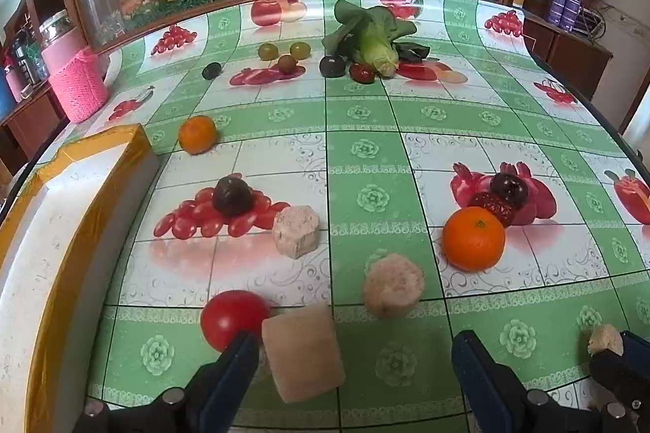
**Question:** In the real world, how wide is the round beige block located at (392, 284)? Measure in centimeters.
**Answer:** Roughly 2.9 cm.

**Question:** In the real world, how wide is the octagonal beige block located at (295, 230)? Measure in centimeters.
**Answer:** Roughly 2.5 cm.

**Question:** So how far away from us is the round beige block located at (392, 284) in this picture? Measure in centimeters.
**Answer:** About 14.1 cm from the camera.

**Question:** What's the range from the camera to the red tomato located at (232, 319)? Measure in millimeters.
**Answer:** Its depth is about 119 mm.

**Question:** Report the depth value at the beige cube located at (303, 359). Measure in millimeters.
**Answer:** Its depth is about 105 mm.

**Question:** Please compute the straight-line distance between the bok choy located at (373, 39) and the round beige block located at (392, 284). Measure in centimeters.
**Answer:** Approximately 27.2 cm.

